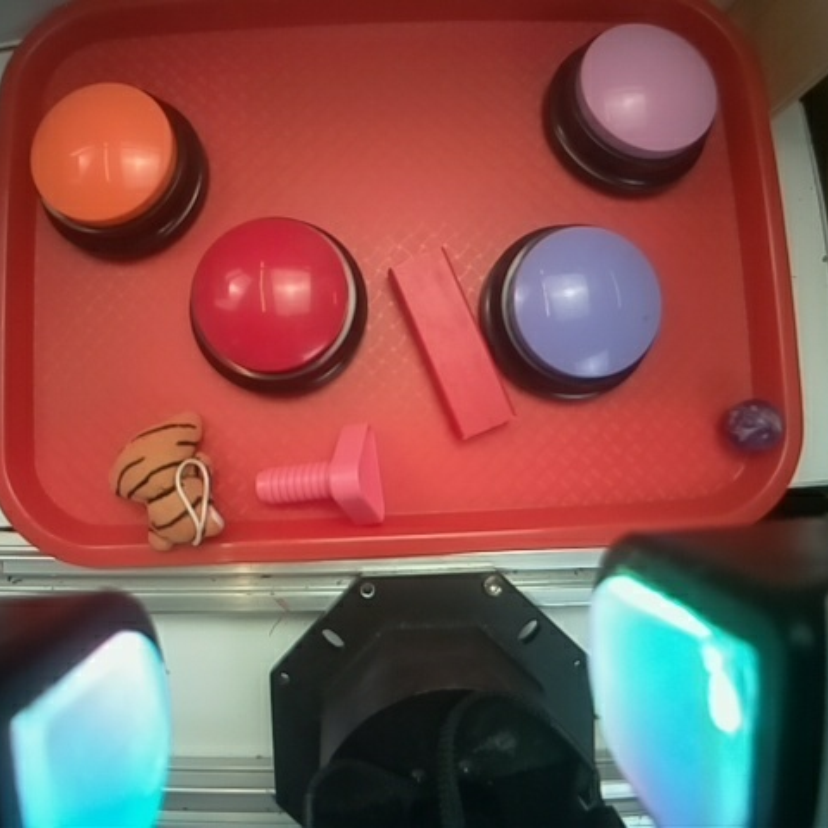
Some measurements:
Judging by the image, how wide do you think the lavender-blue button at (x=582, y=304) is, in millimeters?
That'd be about 76 millimeters.
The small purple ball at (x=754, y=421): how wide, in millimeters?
Somewhere near 29 millimeters.
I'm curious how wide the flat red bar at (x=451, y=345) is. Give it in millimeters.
30 millimeters
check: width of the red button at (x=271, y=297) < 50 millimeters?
No.
